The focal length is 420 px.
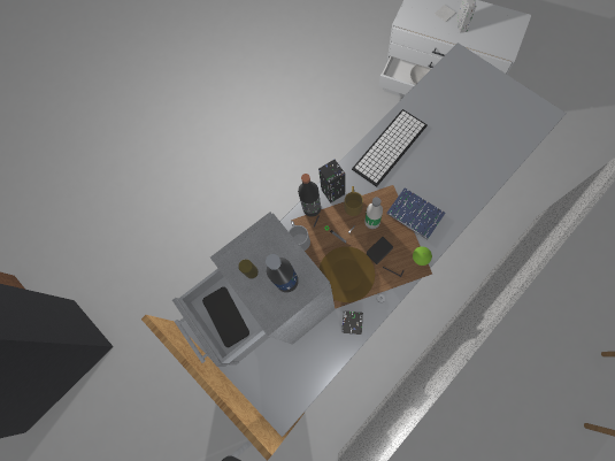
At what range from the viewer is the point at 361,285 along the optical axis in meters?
1.605

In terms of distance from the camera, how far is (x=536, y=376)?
2223 mm

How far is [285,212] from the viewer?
8.574ft

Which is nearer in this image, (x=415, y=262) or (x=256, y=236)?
(x=256, y=236)

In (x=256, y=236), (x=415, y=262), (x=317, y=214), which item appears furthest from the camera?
(x=317, y=214)

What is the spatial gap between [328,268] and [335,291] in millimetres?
93

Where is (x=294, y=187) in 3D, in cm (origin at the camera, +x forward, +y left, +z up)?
(265.6, 8.0, 26.8)

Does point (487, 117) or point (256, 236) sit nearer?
point (256, 236)

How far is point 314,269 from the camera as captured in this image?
1.103m

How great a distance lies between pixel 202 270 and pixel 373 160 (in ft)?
4.316

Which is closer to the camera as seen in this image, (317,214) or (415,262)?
(415,262)

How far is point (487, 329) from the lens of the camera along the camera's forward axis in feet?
4.693

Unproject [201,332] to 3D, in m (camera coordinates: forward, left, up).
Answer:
(1.112, 0.276, -0.267)

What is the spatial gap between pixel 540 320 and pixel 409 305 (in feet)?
2.334

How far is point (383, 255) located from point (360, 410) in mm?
1085

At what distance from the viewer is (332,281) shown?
63.89 inches

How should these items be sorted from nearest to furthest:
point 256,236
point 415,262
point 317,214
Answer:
1. point 256,236
2. point 415,262
3. point 317,214

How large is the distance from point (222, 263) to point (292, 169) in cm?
164.3

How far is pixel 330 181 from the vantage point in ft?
5.014

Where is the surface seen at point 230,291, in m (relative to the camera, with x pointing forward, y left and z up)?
(1.207, 0.219, -0.173)

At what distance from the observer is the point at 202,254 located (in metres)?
2.576

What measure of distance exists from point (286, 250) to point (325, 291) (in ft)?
0.492

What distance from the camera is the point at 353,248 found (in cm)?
164.2
